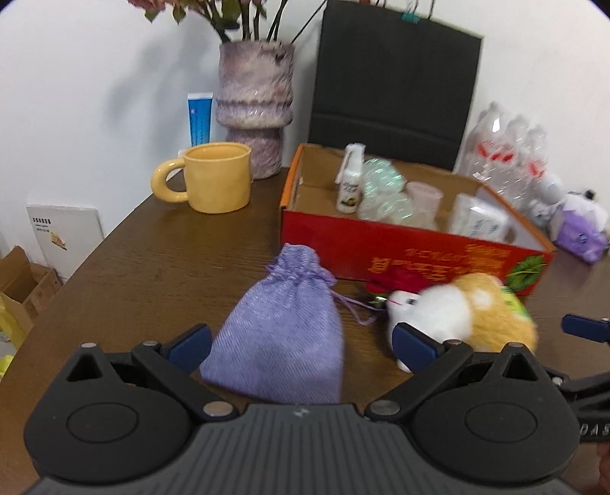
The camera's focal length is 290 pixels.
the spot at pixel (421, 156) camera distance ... 16.3in.
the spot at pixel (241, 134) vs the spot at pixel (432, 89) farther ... The spot at pixel (241, 134).
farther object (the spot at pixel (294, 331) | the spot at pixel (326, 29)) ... The spot at pixel (326, 29).
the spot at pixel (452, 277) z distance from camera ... 10.6in.
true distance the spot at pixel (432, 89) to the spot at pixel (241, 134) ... 12.4in.
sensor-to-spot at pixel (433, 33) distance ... 11.6in.
